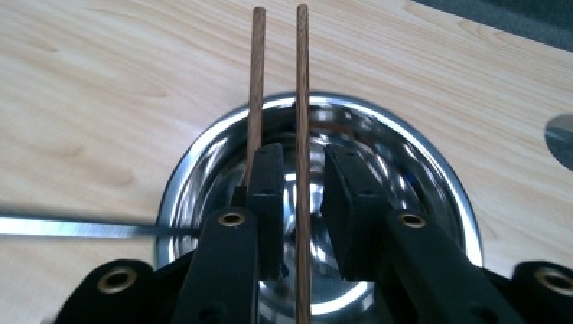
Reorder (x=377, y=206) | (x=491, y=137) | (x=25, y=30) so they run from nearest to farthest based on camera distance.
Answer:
(x=377, y=206) → (x=491, y=137) → (x=25, y=30)

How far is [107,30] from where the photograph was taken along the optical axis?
0.803 ft

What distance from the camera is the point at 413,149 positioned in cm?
15.5

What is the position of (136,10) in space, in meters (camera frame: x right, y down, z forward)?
(-0.125, -0.126, 0.256)

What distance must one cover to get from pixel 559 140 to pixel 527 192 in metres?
0.055

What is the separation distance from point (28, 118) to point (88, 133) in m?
0.045

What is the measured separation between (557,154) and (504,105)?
47mm

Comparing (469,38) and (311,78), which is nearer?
(311,78)

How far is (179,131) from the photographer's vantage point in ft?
0.689

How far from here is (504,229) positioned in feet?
0.630

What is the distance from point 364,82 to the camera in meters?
0.234

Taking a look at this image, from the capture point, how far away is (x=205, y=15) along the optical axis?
0.841 ft

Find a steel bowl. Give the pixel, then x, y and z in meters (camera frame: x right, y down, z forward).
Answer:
(412,183), at (0.063, 0.011, 0.159)

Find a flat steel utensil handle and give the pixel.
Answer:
(61,226)

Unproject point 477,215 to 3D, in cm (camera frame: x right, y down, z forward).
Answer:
(11.7, 3.3, 19.5)

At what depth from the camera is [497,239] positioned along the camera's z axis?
0.189 meters

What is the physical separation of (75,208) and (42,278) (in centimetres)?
4.1

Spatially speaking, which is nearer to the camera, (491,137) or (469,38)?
(491,137)

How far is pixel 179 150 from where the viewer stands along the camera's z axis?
0.204m
